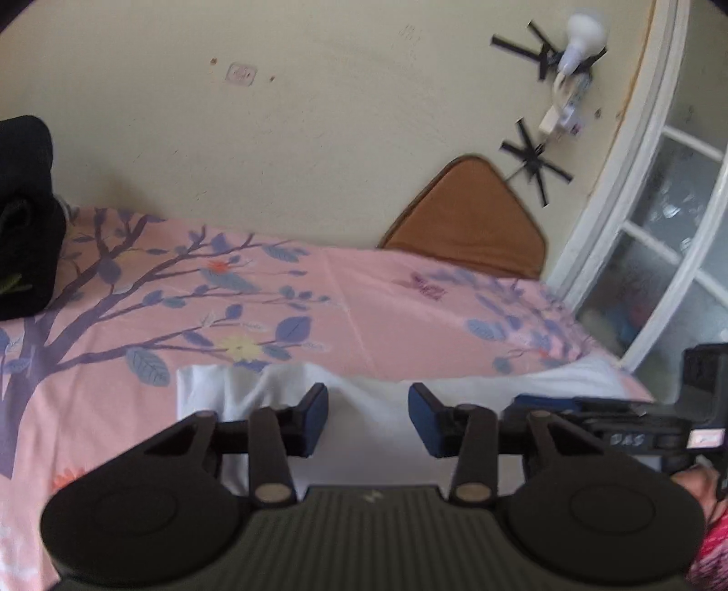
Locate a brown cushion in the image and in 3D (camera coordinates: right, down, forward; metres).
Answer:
(469,218), at (0.160, -0.153, 0.532)

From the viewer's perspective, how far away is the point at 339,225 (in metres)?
0.48

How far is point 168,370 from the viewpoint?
0.20 meters

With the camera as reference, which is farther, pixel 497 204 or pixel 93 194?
pixel 497 204

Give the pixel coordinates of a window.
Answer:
(660, 250)

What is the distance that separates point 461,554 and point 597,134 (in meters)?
0.81

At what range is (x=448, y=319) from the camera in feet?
1.30

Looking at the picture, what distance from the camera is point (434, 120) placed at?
42.3 cm

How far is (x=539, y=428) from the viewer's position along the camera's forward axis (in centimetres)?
8.4

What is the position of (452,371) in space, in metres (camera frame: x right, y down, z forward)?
(0.076, 0.058, 0.314)

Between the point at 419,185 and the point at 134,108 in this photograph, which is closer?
the point at 134,108

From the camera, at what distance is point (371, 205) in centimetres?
47.4

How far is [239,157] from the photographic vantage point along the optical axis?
364 mm

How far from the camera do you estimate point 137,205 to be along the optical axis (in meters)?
0.34

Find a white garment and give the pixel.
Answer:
[369, 396]

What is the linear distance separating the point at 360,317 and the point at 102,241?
31.3 cm

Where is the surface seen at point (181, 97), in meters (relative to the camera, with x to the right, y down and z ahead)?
(-0.221, -0.248, 0.287)

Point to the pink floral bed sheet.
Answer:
(364, 309)

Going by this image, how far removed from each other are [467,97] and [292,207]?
306mm

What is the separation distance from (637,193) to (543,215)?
10.68 inches
